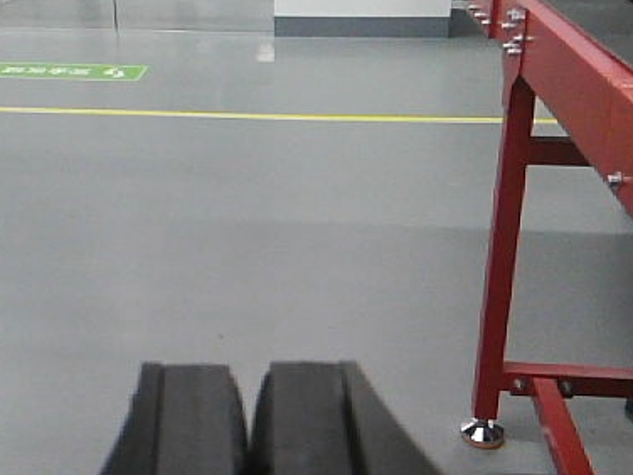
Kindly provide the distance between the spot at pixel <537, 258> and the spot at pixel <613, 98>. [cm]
It comes to 138.5cm.
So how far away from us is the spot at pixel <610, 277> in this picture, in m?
Roughly 2.164m from the viewpoint.
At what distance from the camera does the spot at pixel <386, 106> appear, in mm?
3443mm, roughly.
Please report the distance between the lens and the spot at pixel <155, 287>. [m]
Somewhere near 2.029m.
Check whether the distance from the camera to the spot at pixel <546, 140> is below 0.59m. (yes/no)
No.
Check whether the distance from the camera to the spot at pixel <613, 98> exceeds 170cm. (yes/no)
No.
